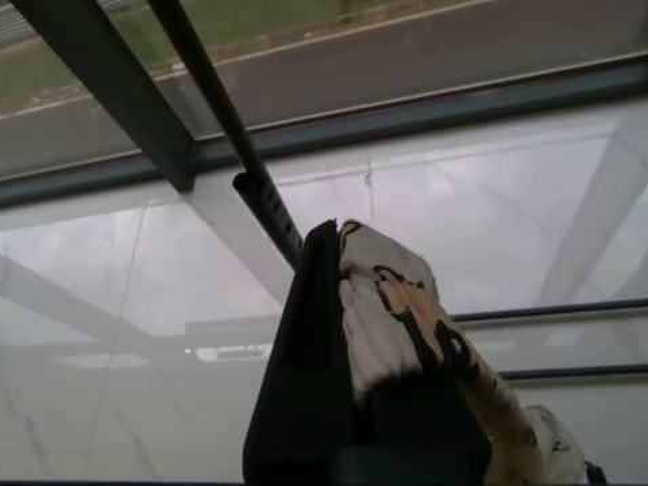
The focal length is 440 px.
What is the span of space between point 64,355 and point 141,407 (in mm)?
355

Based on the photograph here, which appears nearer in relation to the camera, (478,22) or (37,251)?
(478,22)

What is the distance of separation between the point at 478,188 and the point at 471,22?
0.445 metres

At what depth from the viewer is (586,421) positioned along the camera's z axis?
965 mm

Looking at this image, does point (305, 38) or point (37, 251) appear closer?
point (305, 38)

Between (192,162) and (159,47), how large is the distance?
0.411 m

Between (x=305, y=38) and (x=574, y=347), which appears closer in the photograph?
(x=574, y=347)

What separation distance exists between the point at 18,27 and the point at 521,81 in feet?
4.708

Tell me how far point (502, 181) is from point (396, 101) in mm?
415

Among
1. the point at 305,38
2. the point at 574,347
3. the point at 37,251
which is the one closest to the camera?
the point at 574,347

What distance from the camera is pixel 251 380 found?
1.170m

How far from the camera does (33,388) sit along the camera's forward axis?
1.310 m

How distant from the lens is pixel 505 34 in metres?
1.223

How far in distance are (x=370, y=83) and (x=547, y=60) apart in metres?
0.509

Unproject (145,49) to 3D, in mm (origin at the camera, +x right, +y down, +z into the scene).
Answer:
(-514, -556, 1225)

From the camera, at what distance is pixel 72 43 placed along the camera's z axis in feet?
3.450

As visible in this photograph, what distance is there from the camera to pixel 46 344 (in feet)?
4.516

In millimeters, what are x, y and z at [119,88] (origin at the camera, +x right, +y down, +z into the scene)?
(-578, -437, 1202)

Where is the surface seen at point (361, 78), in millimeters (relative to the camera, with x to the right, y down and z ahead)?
(110, -498, 1338)

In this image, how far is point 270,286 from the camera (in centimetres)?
129.2

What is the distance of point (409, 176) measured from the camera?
1352 mm

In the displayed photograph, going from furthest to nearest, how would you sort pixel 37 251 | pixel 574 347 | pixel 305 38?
pixel 37 251 → pixel 305 38 → pixel 574 347

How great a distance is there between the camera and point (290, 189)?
56.32 inches
